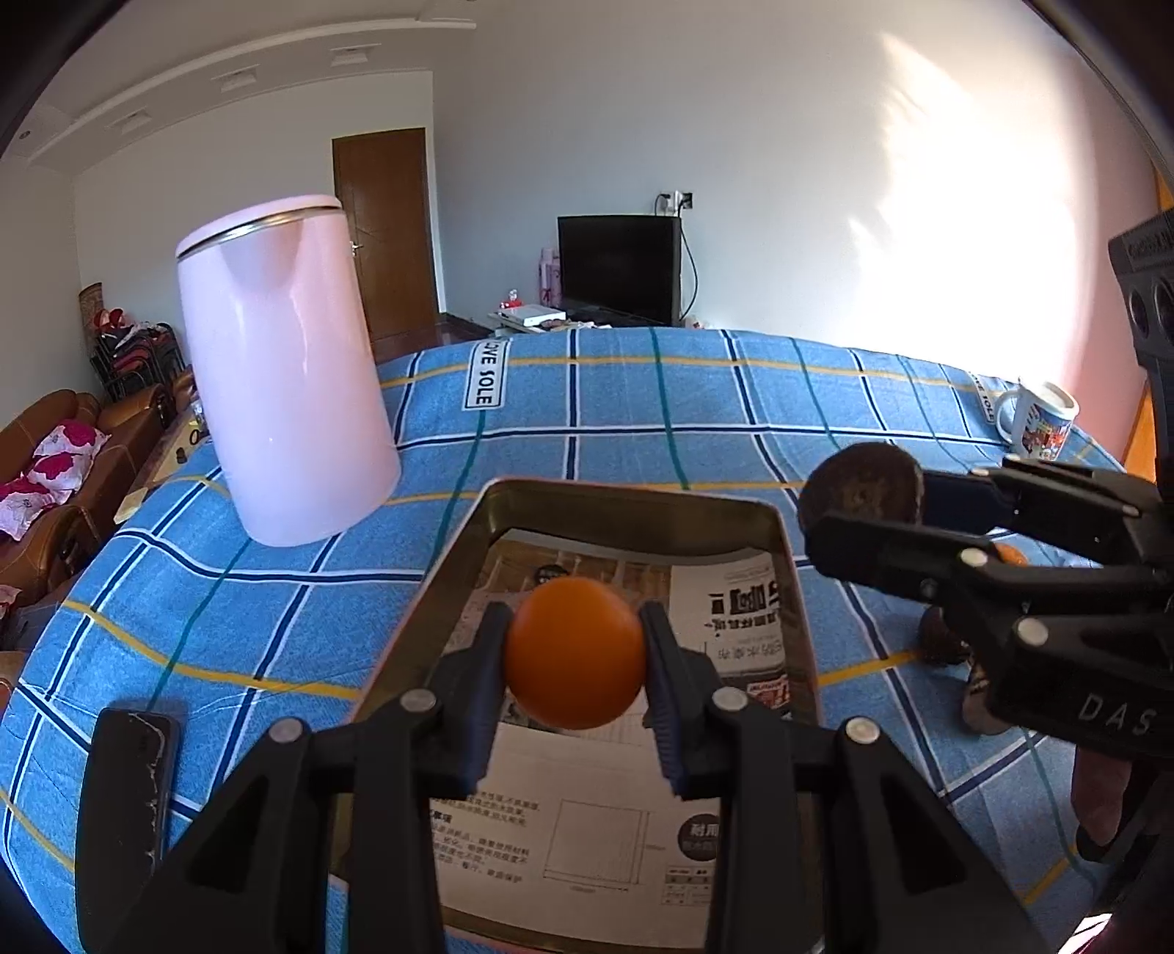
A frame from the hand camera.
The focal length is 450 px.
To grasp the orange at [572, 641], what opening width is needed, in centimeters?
The physical width of the orange at [572, 641] comes out to 3.3cm.
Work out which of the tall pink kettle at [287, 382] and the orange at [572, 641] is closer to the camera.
Between the tall pink kettle at [287, 382] and the orange at [572, 641], the one closer to the camera is the orange.
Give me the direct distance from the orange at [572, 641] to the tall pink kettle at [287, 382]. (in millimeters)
The estimated distance from the tall pink kettle at [287, 382] to the orange at [572, 641] is 227mm.
